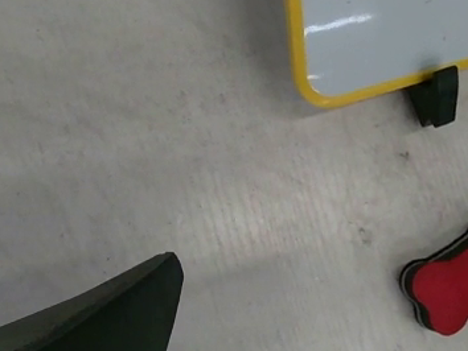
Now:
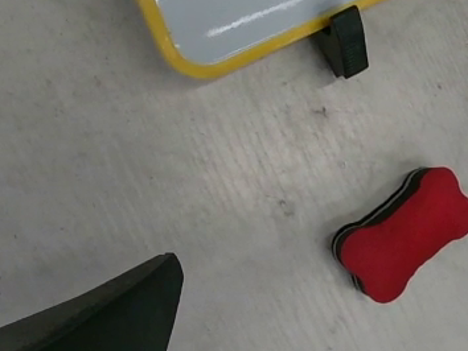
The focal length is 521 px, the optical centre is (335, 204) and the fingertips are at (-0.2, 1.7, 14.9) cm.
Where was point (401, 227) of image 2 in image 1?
[467, 267]
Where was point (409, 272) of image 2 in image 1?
out of view
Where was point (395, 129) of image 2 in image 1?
[465, 181]
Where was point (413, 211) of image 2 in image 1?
out of view
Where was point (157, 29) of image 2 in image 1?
[298, 58]
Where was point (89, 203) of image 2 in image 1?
[196, 204]
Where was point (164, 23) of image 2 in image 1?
[305, 54]
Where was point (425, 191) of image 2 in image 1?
out of view
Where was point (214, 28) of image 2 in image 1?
[342, 66]
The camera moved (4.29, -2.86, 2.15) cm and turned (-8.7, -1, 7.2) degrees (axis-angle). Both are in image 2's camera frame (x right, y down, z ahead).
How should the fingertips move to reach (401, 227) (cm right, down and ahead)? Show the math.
Match in image 1: (467, 267)
Lens distortion: small
Corrected for the turn = (467, 267) rotated by (8.7, 1, -7.2) degrees = (478, 170)
Shift in x = 478 − 401 = 77 px
Pixels from centre = 478 − 335 = 143 px
Depth = (focal length × move right − pixels from centre × move ahead) / shift = (521 × 4.29 − 143 × 2.15) / 77 = (2235.09 − 307.45) / 77 = 1927.64 / 77 = 25.0 cm
Right of the camera = (x − centre x) × depth / focal length = (401 − 335) × 25.0 / 521 = 3.2 cm
Down from the camera = (y − centre y) × depth / focal length = (227 − 204) × 25.0 / 521 = 1.1 cm
Offset = (right, down, depth) − fingertips = (3.2, 1.1, 25.0) − (-0.2, 1.7, 14.9) = (3.4, -0.6, 10.1) cm
Between the fingers? no
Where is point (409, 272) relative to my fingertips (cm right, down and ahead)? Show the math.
Match in image 1: out of view, so can't triangulate
Depth ≈ 24.9 cm
Right of the camera = (x − centre x) × depth / focal length = (409 − 335) × 24.9 / 521 = 3.5 cm
Down from the camera = (y − centre y) × depth / focal length = (272 − 204) × 24.9 / 521 = 3.2 cm
Offset = (right, down, depth) − fingertips = (3.5, 3.2, 24.9) − (-0.2, 1.7, 14.9) = (3.7, 1.5, 10.0) cm
Between the fingers? no
